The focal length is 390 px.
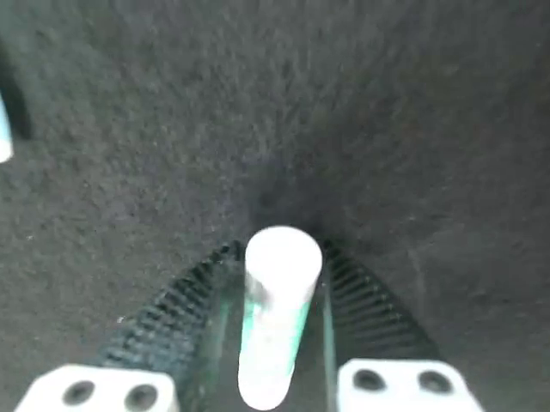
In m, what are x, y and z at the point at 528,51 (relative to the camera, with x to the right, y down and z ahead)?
(0.056, -0.033, 0.084)

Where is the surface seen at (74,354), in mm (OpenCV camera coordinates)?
(-90, 70, 180)

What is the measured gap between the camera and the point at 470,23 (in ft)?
0.272

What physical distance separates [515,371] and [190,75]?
15.2cm

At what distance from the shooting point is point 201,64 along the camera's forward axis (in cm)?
9.7

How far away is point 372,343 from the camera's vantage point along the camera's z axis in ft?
0.291

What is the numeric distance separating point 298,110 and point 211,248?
0.187ft

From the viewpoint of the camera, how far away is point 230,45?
0.307 feet

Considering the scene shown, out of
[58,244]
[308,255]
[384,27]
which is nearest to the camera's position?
[384,27]

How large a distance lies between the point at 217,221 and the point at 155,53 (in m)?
0.053

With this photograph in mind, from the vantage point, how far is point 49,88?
106 mm

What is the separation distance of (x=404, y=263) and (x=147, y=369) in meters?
0.082

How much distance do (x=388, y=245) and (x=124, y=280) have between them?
9.6cm

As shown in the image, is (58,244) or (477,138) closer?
(477,138)

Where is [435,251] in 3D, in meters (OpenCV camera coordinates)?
(0.051, 0.015, 0.120)

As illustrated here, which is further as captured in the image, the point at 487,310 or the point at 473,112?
the point at 487,310

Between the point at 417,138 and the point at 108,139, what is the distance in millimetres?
85

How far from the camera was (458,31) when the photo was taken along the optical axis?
84mm

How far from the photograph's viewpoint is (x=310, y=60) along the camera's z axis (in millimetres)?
93

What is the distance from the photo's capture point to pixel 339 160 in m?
0.108

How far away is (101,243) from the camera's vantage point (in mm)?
137

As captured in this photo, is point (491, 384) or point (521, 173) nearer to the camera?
point (521, 173)

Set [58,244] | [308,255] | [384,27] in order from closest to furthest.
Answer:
[384,27]
[308,255]
[58,244]
